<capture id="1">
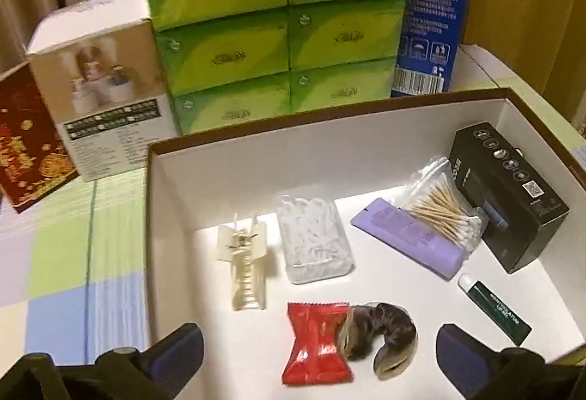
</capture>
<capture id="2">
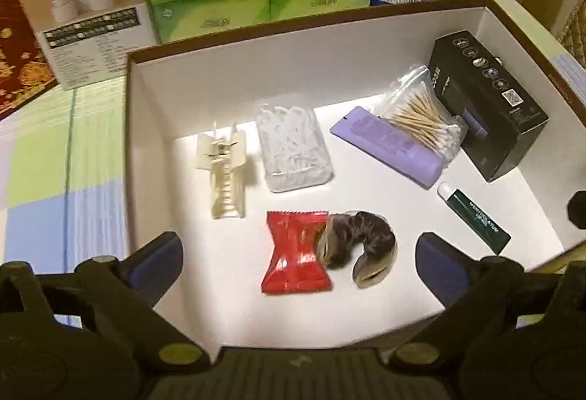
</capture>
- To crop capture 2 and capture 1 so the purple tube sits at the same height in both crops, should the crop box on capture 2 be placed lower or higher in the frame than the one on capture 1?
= higher
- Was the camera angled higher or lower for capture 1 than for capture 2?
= higher
